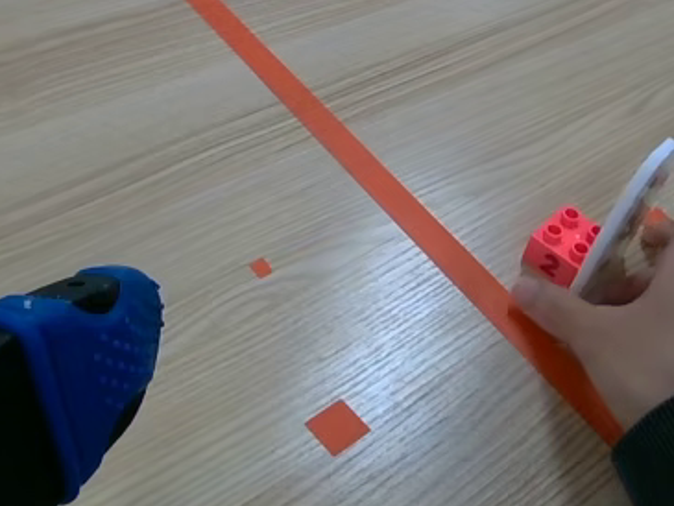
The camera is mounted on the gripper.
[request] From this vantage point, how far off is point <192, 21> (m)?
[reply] Point <192, 21> is at a depth of 0.477 m.
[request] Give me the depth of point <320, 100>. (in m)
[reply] The camera depth at point <320, 100> is 0.436 m.
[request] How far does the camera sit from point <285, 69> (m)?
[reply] The range from the camera to point <285, 69> is 0.452 m.
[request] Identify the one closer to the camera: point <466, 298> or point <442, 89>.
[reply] Of point <442, 89> and point <466, 298>, the one nearer the lens is point <466, 298>.
